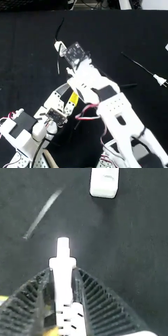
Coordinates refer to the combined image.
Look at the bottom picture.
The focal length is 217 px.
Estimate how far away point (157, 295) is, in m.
0.23
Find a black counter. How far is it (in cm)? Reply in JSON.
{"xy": [167, 254], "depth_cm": 23.7}
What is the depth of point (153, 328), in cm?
21.6
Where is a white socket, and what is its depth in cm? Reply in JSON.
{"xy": [105, 176], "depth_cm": 22.6}
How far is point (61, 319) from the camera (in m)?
0.12
